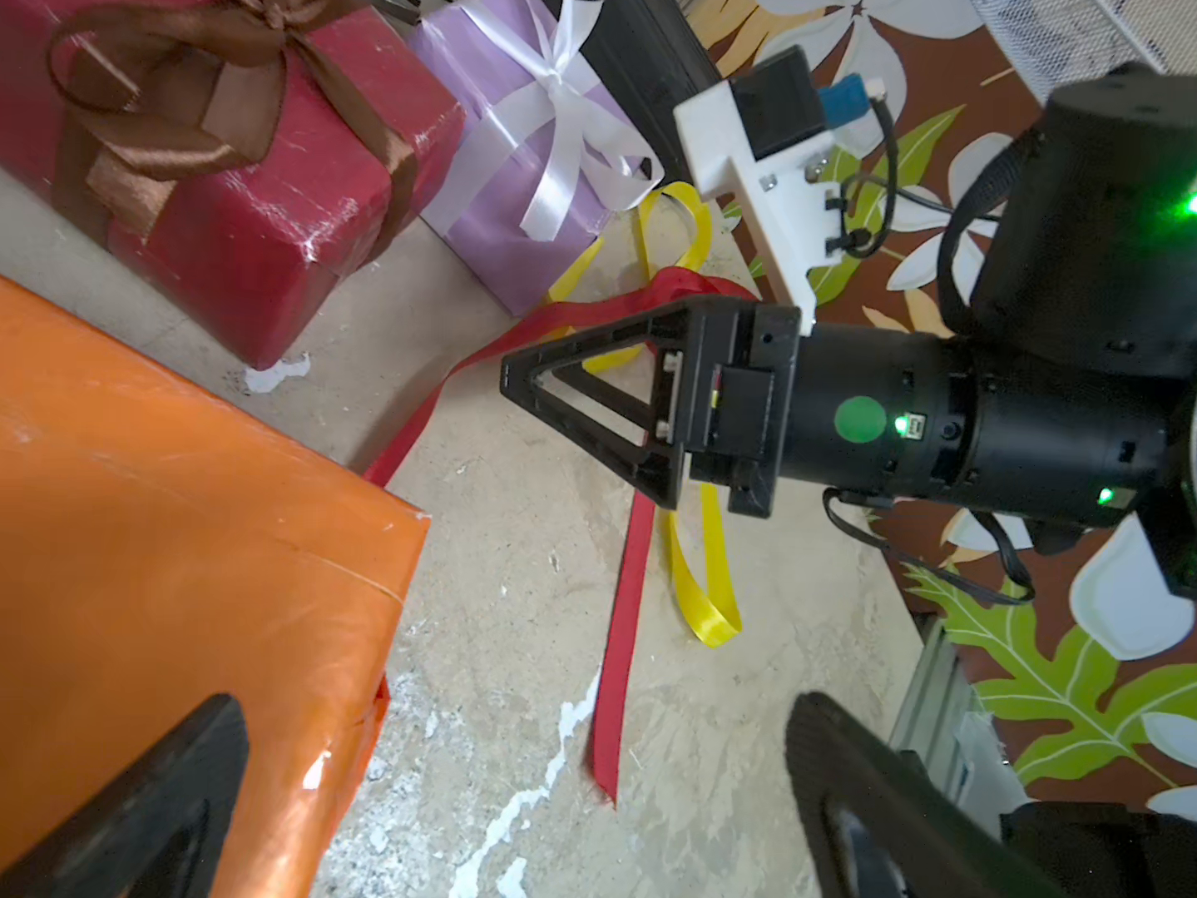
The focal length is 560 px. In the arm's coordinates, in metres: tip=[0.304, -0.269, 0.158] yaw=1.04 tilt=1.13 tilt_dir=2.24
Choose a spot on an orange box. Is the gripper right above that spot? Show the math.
Orange box: pixel (32, 545)
Where the gripper would land: (362, 739)
Offset right in the image ≈ -0.078 m
Offset up in the image ≈ 0.031 m
Image right, in the arm's axes = (cos(yaw), sin(yaw)) = (cos(1.04), sin(1.04)) = (0.506, 0.862)
Image up, in the arm's axes = (-sin(yaw), cos(yaw)) = (-0.862, 0.506)
Move = offset right * image right + offset up * image up = -0.078 * (0.506, 0.862) + 0.031 * (-0.862, 0.506) = (-0.066, -0.052) m
Goal = tip + move = (0.304, -0.269) + (-0.066, -0.052) = (0.238, -0.321) m
Distance to move = sqrt((-0.066)^2 + (-0.052)^2) = 0.084 m
Lined up (within 0.02 m)? 0.084 >= 0.02, so no
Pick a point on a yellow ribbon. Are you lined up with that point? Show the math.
Yellow ribbon: pixel (709, 607)
Where the gripper would land: (362, 739)
Offset right in the image ≈ 0.233 m
Offset up in the image ≈ 0.069 m
Image right, in the arm's axes = (cos(yaw), sin(yaw)) = (cos(1.04), sin(1.04)) = (0.506, 0.862)
Image up, in the arm's axes = (-sin(yaw), cos(yaw)) = (-0.862, 0.506)
Move = offset right * image right + offset up * image up = 0.233 * (0.506, 0.862) + 0.069 * (-0.862, 0.506) = (0.058, 0.236) m
Goal = tip + move = (0.304, -0.269) + (0.058, 0.236) = (0.362, -0.033) m
Distance to move = sqrt(0.058^2 + 0.236^2) = 0.243 m
Lined up (within 0.02 m)? 0.243 >= 0.02, so no
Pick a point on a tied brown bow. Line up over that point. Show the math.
Tied brown bow: pixel (171, 91)
Where the gripper would land: (362, 739)
Offset right in the image ≈ -0.090 m
Offset up in the image ≈ 0.161 m
Image right, in the arm's axes = (cos(yaw), sin(yaw)) = (cos(1.04), sin(1.04)) = (0.506, 0.862)
Image up, in the arm's axes = (-sin(yaw), cos(yaw)) = (-0.862, 0.506)
Move = offset right * image right + offset up * image up = -0.090 * (0.506, 0.862) + 0.161 * (-0.862, 0.506) = (-0.184, 0.004) m
Goal = tip + move = (0.304, -0.269) + (-0.184, 0.004) = (0.120, -0.265) m
Distance to move = sqrt((-0.184)^2 + 0.004^2) = 0.184 m
Lined up to begin with (within 0.02 m)? 0.184 >= 0.02, so no
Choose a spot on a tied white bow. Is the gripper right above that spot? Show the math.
Tied white bow: pixel (598, 146)
Where the gripper would land: (362, 739)
Offset right in the image ≈ 0.084 m
Offset up in the image ≈ 0.265 m
Image right, in the arm's axes = (cos(yaw), sin(yaw)) = (cos(1.04), sin(1.04)) = (0.506, 0.862)
Image up, in the arm's axes = (-sin(yaw), cos(yaw)) = (-0.862, 0.506)
Move = offset right * image right + offset up * image up = 0.084 * (0.506, 0.862) + 0.265 * (-0.862, 0.506) = (-0.186, 0.206) m
Goal = tip + move = (0.304, -0.269) + (-0.186, 0.206) = (0.118, -0.063) m
Distance to move = sqrt((-0.186)^2 + 0.206^2) = 0.278 m
Lined up (within 0.02 m)? 0.278 >= 0.02, so no
